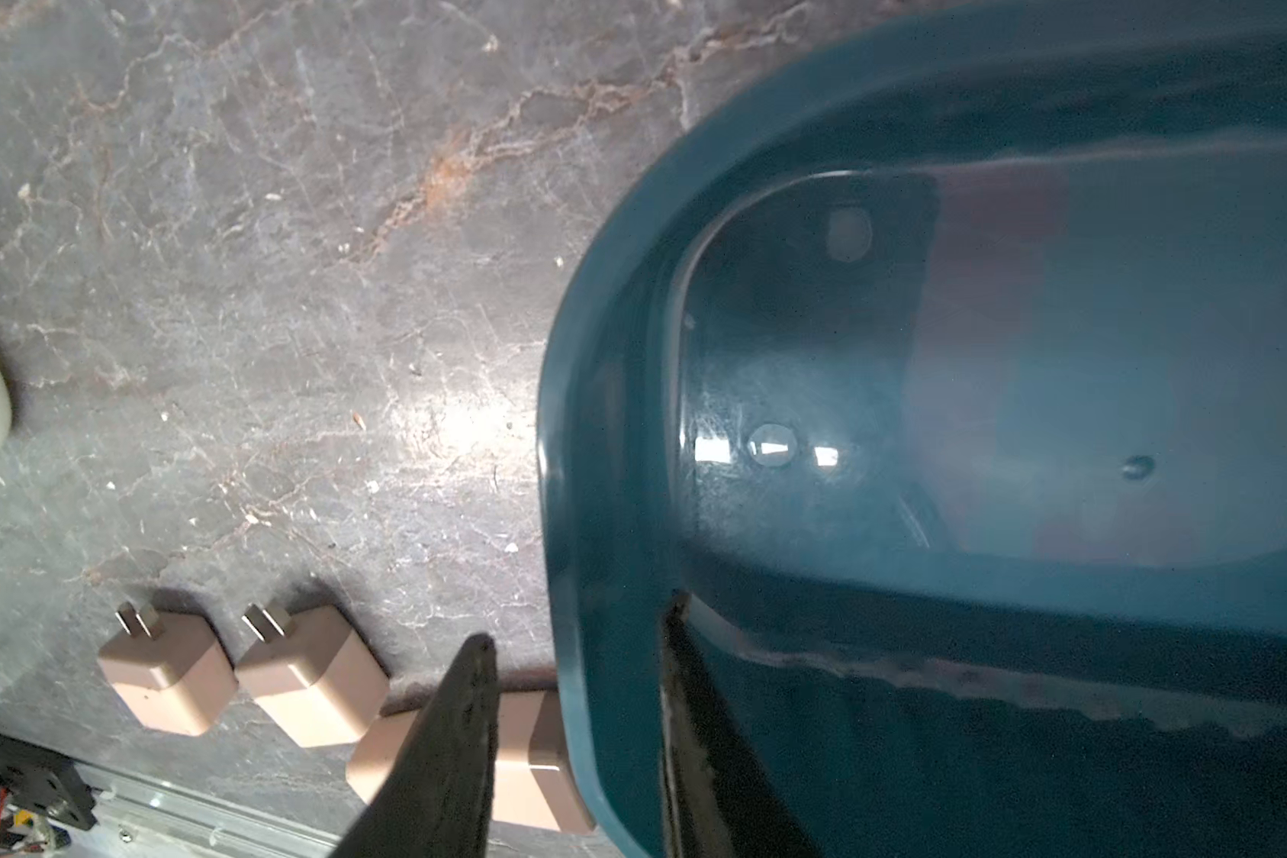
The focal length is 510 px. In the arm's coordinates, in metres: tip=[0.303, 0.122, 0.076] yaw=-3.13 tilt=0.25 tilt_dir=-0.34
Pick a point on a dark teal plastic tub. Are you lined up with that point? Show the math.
Dark teal plastic tub: pixel (928, 375)
Spot straight below the gripper: (573, 681)
Gap right in the image ≈ 0.070 m
Gap up in the image ≈ 0.041 m
Image right, in the arm's axes = (cos(yaw), sin(yaw)) = (cos(-3.13), sin(-3.13)) = (-1.000, -0.012)
Image up, in the arm's axes = (-sin(yaw), cos(yaw)) = (0.012, -1.000)
Move = gap right × image right + gap up × image up = 0.070 × (-1.000, -0.012) + 0.041 × (0.012, -1.000) = (-0.070, -0.042) m
New position = tip + move = (0.303, 0.122) + (-0.070, -0.042) = (0.233, 0.080) m
Length of the move = √((-0.070)² + (-0.042)²) = 0.082 m
Lined up (within 0.02 m)? 0.082 ≥ 0.02, so no
